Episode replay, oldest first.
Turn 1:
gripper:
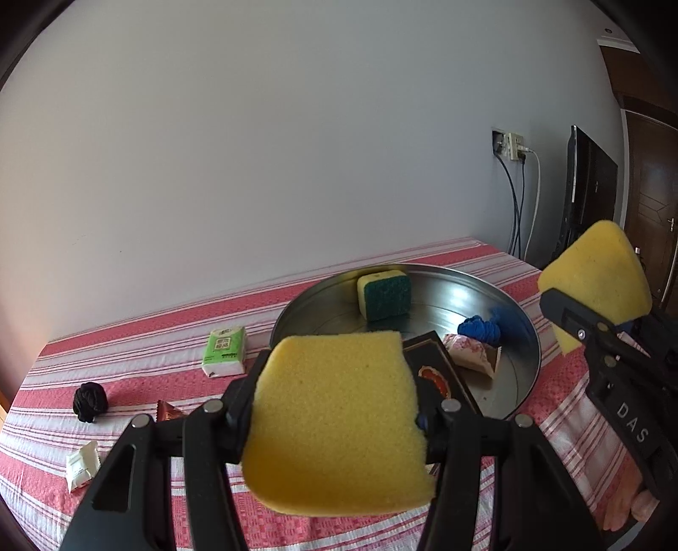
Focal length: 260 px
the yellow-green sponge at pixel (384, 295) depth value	13 inches
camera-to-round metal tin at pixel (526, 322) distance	9 inches
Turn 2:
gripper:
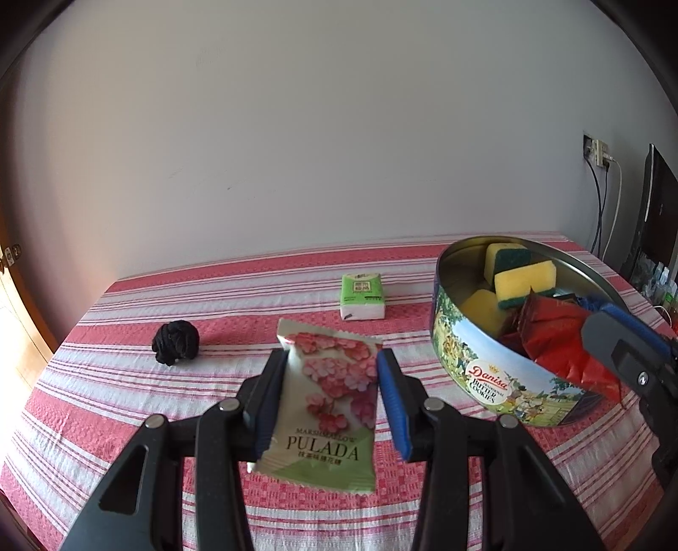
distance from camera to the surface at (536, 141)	15 inches
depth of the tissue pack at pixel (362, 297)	11 inches
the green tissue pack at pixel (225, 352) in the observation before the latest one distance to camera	11 inches
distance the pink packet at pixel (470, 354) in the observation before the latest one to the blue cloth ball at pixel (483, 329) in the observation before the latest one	2 inches
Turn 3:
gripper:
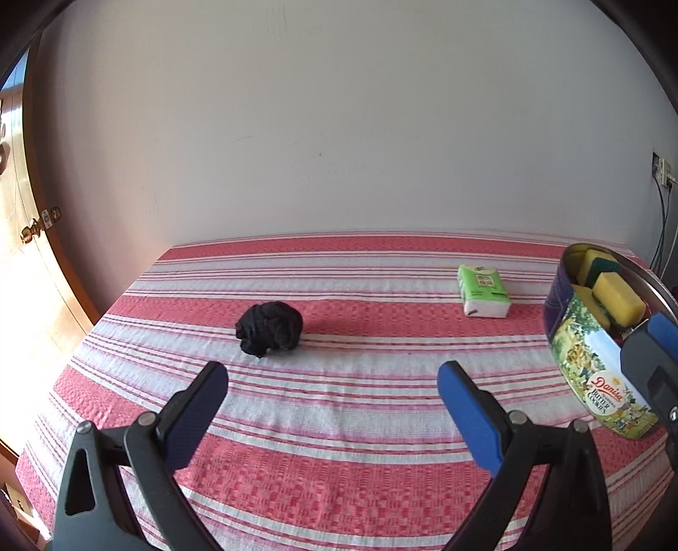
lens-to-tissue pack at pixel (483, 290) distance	9 inches
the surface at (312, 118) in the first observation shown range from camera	15 inches
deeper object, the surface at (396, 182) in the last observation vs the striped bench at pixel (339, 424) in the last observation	the surface at (396, 182) in the last observation
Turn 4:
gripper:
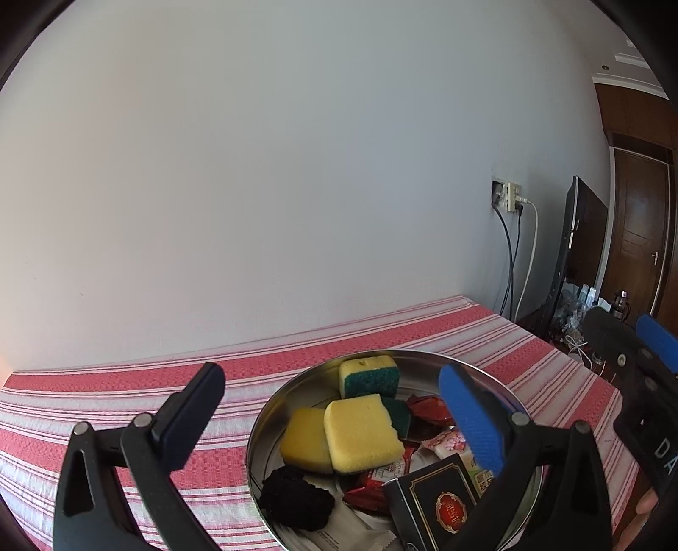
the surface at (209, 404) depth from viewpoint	3 inches
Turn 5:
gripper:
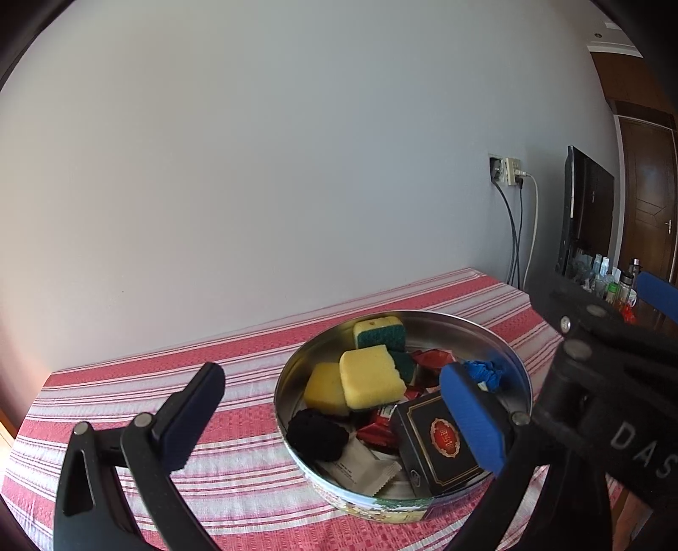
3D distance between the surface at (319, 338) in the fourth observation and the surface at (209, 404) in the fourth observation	14 inches
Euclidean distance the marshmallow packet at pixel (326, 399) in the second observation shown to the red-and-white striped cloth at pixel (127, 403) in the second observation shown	10 inches
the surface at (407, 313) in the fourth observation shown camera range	20 inches
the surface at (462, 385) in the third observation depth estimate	3 inches
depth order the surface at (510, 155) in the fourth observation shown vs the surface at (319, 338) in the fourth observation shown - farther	the surface at (510, 155) in the fourth observation shown
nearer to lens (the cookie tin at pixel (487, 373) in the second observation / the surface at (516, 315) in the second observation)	the cookie tin at pixel (487, 373) in the second observation
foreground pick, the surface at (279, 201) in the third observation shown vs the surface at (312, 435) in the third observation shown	the surface at (312, 435) in the third observation shown
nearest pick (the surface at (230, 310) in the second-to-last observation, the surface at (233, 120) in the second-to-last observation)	the surface at (233, 120) in the second-to-last observation
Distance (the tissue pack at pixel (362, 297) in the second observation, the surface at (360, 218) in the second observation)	9 inches
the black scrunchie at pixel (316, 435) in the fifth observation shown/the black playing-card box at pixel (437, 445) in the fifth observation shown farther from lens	the black scrunchie
